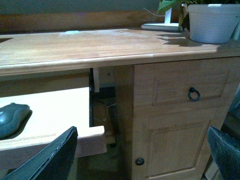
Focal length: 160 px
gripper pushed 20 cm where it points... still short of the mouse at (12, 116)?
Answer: No
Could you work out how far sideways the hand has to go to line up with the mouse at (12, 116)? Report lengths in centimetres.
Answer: It comes to 20.1 cm left.
